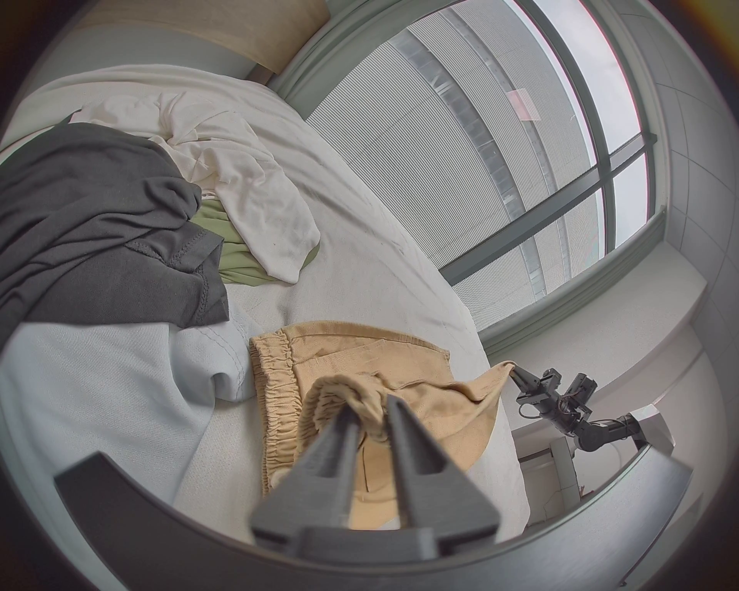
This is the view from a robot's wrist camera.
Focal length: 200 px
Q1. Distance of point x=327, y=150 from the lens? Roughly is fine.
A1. Close to 71cm.

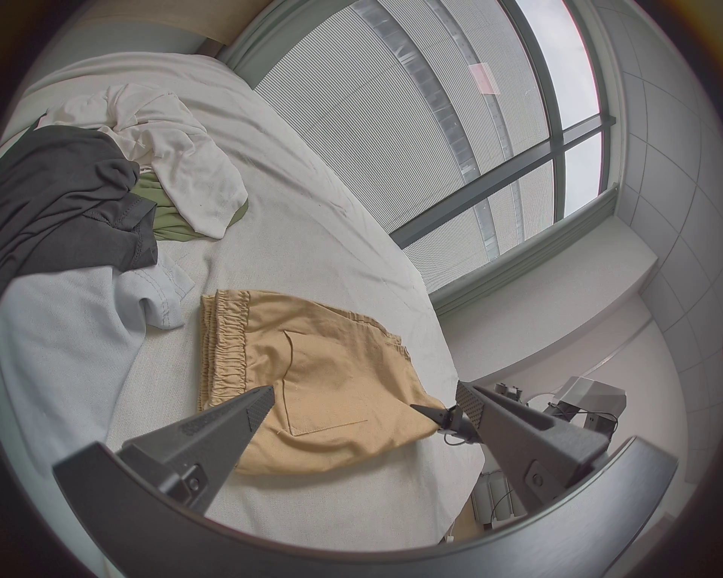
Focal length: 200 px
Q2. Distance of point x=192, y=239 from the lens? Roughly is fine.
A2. Close to 19cm.

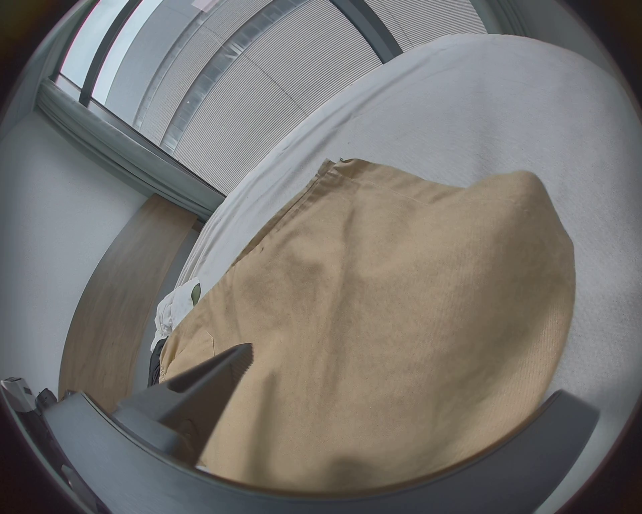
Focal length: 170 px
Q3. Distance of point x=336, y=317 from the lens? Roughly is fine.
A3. Close to 9cm.

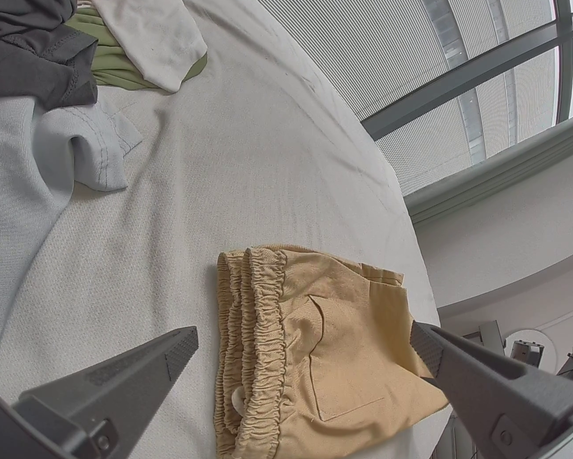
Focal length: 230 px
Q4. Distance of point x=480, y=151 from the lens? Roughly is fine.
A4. Close to 132cm.

